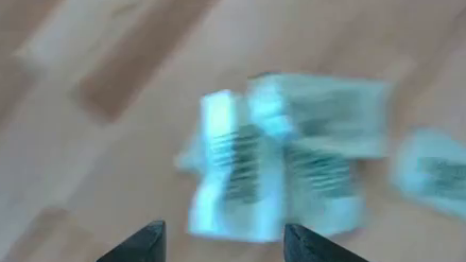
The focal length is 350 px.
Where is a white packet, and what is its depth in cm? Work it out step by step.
Position in the image: (449, 176)
Edges: (435, 208), (462, 146)
Size in the image = √((462 − 435)² + (208 − 146)²) = 68 px
True size ≈ 3.5 cm
Distance from the camera = focal length × true size ÷ size in the image = 350 × 3.5 ÷ 68 = 18.0 cm
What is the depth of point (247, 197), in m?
0.152
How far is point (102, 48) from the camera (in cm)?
13.7
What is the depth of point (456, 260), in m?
0.186
